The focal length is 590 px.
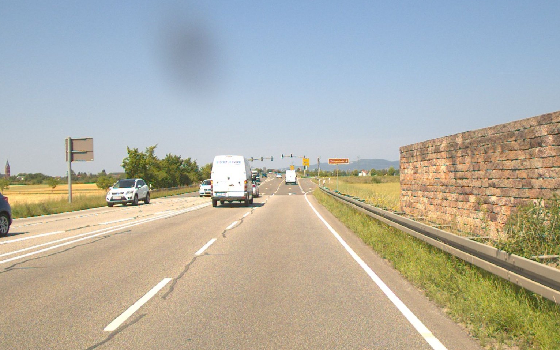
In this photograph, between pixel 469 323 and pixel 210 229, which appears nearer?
pixel 469 323

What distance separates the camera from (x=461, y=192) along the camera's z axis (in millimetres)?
12543

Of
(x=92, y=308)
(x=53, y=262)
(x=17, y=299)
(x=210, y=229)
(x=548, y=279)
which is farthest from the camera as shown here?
(x=210, y=229)

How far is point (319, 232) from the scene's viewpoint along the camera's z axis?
54.6 feet

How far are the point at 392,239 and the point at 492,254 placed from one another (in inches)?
238

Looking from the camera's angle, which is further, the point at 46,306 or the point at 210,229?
the point at 210,229

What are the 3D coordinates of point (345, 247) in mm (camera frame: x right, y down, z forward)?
(1461, 1542, 13123)

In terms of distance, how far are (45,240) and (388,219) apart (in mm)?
8437

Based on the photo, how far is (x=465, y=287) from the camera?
7.45 metres

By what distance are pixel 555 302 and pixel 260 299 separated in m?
3.58

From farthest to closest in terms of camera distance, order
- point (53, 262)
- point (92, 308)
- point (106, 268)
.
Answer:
point (53, 262) → point (106, 268) → point (92, 308)

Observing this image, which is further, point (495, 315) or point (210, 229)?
point (210, 229)

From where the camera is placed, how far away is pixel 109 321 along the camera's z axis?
6458 millimetres

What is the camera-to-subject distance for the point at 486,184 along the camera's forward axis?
37.0 feet

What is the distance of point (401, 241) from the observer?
38.1 ft

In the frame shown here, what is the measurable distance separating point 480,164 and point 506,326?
595 cm

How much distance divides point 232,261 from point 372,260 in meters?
2.60

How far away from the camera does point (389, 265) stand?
10388 millimetres

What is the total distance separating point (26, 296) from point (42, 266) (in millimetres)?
2894

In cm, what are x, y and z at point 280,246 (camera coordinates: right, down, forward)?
(1, 154, 1337)

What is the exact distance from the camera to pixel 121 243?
14176 millimetres

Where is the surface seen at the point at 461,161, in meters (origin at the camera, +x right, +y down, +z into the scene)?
(3.89, -0.28, 12.56)

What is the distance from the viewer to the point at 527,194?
954cm
